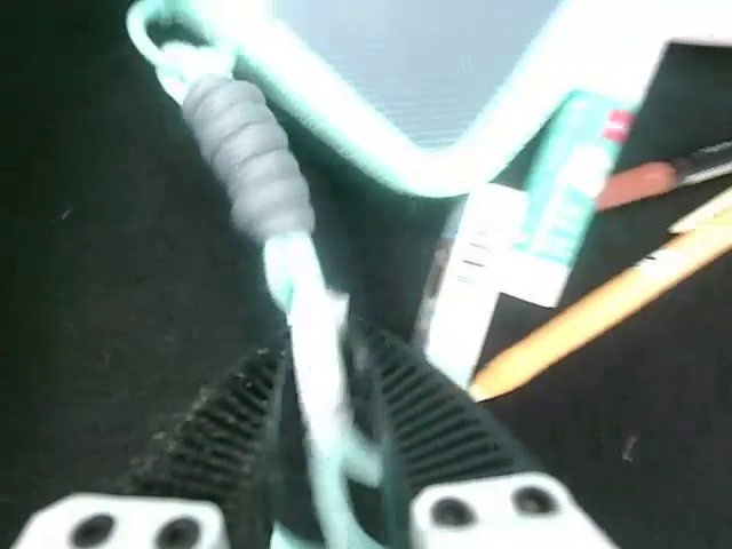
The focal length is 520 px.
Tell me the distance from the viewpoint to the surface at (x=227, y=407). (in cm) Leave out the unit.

10.0

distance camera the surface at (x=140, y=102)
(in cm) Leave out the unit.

14.3

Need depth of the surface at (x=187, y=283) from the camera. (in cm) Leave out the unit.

15.1

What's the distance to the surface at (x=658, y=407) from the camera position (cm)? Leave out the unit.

18.7

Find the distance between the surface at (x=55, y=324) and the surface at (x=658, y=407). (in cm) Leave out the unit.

19.9

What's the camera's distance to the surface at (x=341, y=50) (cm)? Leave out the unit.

14.9

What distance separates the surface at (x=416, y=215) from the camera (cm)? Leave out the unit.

16.2

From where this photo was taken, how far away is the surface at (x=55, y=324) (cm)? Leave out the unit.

14.6

